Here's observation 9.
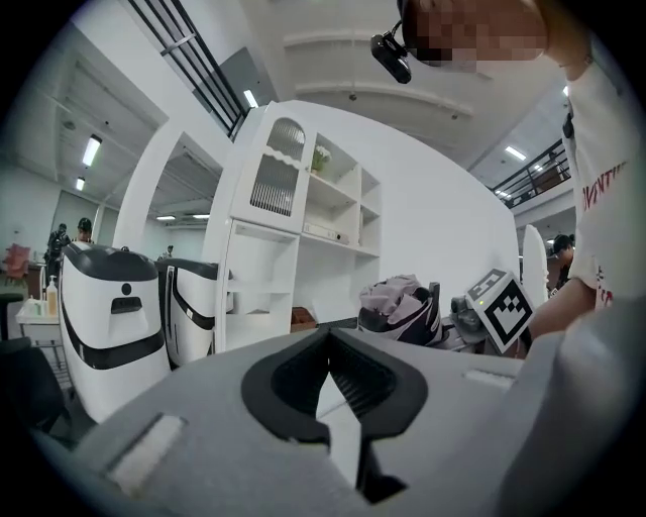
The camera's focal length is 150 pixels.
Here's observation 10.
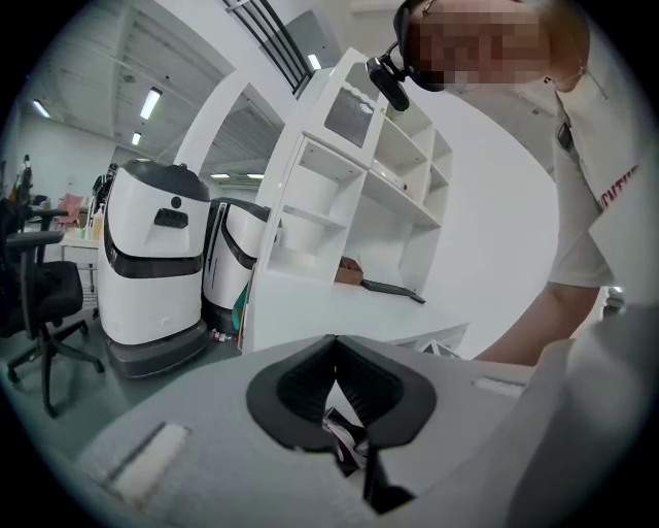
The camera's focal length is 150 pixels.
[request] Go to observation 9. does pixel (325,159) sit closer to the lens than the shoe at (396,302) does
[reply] No
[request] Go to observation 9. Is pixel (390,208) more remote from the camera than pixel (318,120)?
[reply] No
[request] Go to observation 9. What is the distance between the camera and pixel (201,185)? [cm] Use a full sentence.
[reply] The estimated depth of pixel (201,185) from the camera is 226.8 centimetres.
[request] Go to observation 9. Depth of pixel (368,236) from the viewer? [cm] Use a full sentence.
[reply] Relative to the camera, pixel (368,236) sits at a depth of 116.6 centimetres.
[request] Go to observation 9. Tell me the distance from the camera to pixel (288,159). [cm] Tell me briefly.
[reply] Pixel (288,159) has a depth from the camera of 61.2 centimetres.
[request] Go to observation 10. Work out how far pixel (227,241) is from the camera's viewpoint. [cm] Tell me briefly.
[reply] The distance between the lens and pixel (227,241) is 100.0 centimetres.
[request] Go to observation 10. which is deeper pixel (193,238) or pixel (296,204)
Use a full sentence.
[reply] Seen from the camera, of pixel (193,238) and pixel (296,204) the further one is pixel (193,238).
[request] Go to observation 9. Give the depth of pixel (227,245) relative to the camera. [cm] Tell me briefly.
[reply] The scene depth at pixel (227,245) is 47.8 centimetres.
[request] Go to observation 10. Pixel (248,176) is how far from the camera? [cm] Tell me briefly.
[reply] In camera coordinates, pixel (248,176) has a depth of 409.4 centimetres.
